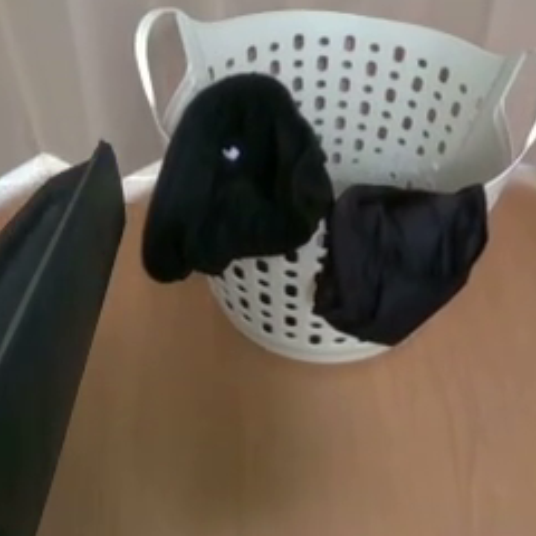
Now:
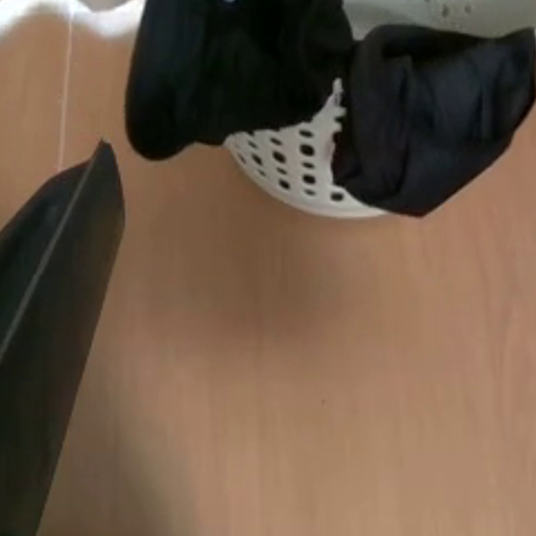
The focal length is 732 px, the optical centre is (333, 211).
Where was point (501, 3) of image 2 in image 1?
[456, 177]
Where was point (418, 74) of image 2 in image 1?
[389, 218]
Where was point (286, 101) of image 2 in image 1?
[280, 235]
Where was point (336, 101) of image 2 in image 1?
[319, 241]
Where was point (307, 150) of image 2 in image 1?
[290, 291]
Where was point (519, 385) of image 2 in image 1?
[486, 523]
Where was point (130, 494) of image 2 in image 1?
out of view
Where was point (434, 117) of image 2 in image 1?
[402, 253]
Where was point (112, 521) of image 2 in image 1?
out of view
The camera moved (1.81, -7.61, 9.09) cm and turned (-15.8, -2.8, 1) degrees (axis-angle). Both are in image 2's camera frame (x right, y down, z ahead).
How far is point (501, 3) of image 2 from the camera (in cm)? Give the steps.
In image 1: (456, 177)
Lens distortion: small
Without the rotation = (456, 177) rotated by (15.8, 2.8, -1) degrees = (499, -37)
Parallax in y = -37 - 3 = -40 px
Pixels from centre = -37 - 211 = -248 px
Depth = (focal length * move down - pixels from centre * move ahead) / parallax = (732 * (-7.61) - (-248) * 9.09) / (-40) = (-5570.52 - (-2254.32)) / (-40) = -3316.2 / (-40) = 82.9 cm
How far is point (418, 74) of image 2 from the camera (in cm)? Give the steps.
In image 1: (389, 218)
Lens distortion: small
Without the rotation = (389, 218) rotated by (15.8, 2.8, -1) degrees = (426, 10)
Parallax in y = 10 - 74 = -64 px
Pixels from centre = 10 - 211 = -201 px
Depth = (focal length * move down - pixels from centre * move ahead) / parallax = (732 * (-7.61) - (-201) * 9.09) / (-64) = (-5570.52 - (-1827.09)) / (-64) = -3743.43 / (-64) = 58.5 cm
